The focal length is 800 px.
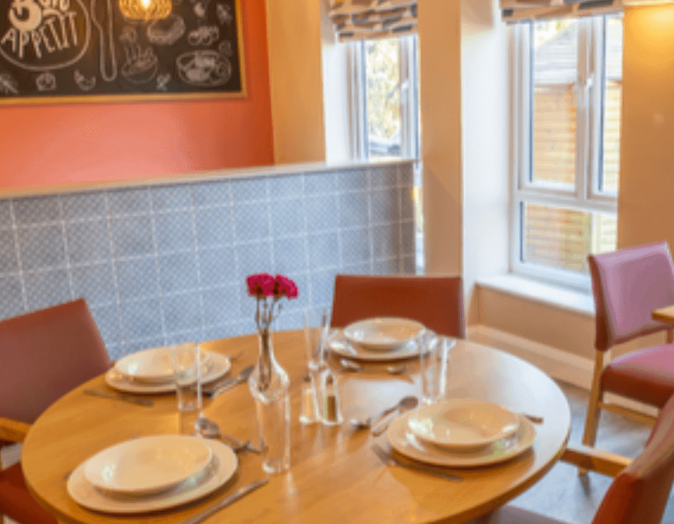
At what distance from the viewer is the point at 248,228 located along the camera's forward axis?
3920 mm

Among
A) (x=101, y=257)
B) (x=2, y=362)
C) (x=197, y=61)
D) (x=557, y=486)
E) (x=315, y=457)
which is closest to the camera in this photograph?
(x=315, y=457)

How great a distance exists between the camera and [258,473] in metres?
1.50

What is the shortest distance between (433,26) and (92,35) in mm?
2211

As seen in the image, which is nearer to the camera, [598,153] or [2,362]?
[2,362]

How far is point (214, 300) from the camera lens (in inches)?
154

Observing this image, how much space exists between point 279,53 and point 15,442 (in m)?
4.05

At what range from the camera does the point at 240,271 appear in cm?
394

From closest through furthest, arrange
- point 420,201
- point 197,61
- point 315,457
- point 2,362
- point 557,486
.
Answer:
point 315,457
point 2,362
point 557,486
point 420,201
point 197,61

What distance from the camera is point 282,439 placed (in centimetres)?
149

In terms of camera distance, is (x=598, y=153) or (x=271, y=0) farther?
(x=271, y=0)

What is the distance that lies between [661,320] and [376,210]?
2.04 meters

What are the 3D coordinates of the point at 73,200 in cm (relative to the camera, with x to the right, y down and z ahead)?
(-112, -26, 352)

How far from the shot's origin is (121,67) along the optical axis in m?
5.13

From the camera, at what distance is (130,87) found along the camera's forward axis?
5.16 meters

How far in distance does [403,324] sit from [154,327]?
1.89 meters

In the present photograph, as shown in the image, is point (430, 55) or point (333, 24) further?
point (333, 24)

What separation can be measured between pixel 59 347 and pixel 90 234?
1.38 metres

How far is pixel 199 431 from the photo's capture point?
5.48 feet

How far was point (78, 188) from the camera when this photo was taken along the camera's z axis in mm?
3516

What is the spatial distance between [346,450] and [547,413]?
441mm

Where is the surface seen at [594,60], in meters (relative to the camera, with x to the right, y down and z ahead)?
(1.22, -0.95, 3.71)

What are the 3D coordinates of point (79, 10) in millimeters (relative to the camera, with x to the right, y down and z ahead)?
(-1535, -1508, 4957)
